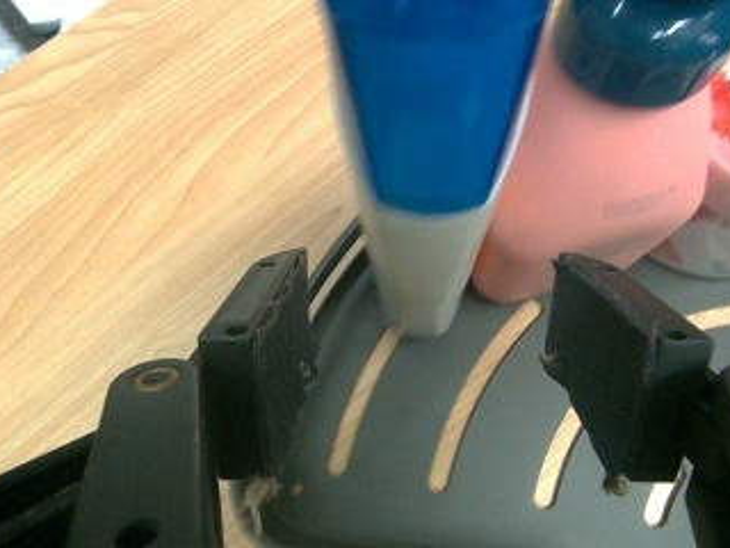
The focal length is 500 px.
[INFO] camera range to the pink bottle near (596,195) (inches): 5.0
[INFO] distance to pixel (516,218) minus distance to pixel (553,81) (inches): 1.0
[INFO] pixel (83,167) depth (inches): 10.0
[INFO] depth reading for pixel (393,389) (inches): 8.1
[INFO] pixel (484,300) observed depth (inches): 8.3
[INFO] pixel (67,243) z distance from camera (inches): 9.5
